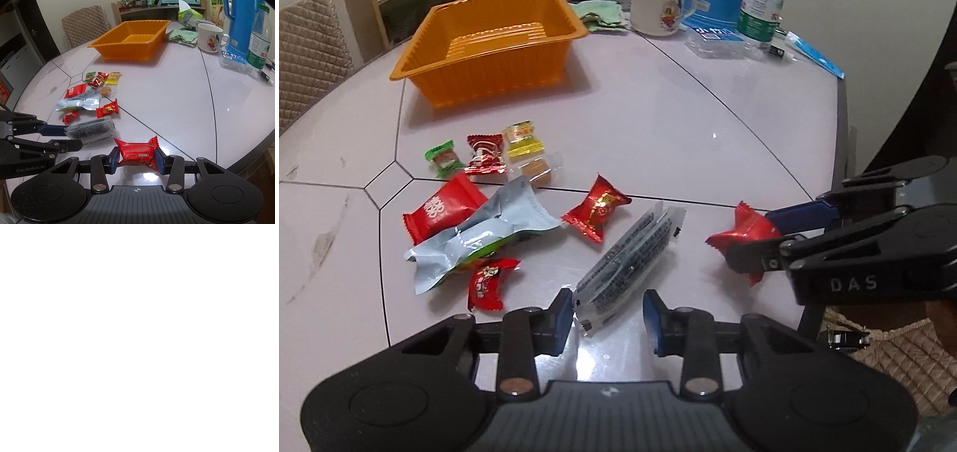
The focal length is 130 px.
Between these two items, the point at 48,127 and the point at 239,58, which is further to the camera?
the point at 239,58

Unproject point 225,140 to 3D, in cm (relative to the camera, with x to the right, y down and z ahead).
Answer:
(14.9, 3.7, 17.9)

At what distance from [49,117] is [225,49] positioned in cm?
60.6

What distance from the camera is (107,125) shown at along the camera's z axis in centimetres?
19.2

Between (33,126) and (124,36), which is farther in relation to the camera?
(124,36)

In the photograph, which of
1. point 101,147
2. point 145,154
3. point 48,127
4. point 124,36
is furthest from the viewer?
point 124,36

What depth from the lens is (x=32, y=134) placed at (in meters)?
0.264

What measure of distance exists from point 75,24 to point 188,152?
131.1 cm

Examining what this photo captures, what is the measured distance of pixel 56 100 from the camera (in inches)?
12.49

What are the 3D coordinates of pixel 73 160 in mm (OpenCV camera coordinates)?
(-47, 30, 82)

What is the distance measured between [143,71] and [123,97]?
9.3 centimetres

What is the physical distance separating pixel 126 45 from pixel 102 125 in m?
0.233

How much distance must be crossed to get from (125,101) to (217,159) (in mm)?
204

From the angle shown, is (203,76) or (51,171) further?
(203,76)

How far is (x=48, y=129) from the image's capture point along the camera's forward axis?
161 millimetres

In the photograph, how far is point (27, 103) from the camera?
36.2 centimetres

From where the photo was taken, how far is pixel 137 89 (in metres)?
0.277

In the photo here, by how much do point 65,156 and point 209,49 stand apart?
473 millimetres

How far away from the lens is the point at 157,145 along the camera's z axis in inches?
6.00

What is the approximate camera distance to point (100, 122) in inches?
7.39

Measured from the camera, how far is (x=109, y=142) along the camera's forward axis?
8.53 inches

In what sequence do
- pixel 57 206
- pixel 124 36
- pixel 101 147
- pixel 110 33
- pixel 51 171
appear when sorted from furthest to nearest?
pixel 124 36
pixel 110 33
pixel 101 147
pixel 51 171
pixel 57 206

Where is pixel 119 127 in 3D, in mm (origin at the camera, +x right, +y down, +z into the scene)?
(-31, 15, 231)
